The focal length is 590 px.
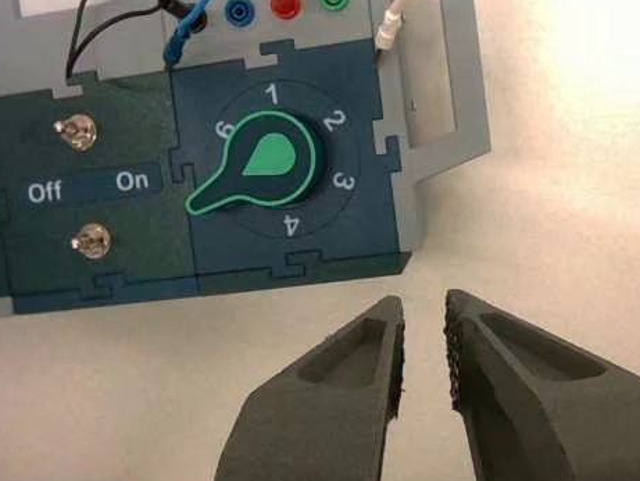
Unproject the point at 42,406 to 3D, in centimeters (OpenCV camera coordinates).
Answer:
(-18.3, 11.0, 42.1)

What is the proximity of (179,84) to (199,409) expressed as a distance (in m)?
0.212

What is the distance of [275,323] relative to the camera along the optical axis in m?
0.376

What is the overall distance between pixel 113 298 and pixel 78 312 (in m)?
0.109

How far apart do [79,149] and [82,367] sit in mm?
169

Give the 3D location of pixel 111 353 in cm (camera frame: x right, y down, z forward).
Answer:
(-13.3, 7.3, 40.4)

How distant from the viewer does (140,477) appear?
411 mm

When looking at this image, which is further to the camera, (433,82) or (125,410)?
(125,410)

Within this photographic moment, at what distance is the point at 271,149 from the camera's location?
0.264 metres

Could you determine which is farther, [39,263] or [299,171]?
[39,263]

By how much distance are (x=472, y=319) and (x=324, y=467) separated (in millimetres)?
53

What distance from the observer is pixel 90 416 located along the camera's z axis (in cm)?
41.4

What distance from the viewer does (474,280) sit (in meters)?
0.346

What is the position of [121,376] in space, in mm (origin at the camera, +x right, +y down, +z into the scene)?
(-127, 88, 404)

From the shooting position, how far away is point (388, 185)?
0.274 m

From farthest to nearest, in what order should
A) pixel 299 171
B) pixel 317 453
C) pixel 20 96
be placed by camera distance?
pixel 20 96, pixel 299 171, pixel 317 453

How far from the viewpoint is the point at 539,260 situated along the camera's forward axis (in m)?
0.336

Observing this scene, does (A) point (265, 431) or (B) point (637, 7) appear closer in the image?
(A) point (265, 431)

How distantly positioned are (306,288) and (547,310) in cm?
14.6

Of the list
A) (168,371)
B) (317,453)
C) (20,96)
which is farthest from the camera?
(168,371)

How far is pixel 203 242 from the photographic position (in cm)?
29.7

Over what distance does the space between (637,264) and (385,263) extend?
0.159 m

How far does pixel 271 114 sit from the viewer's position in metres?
0.262
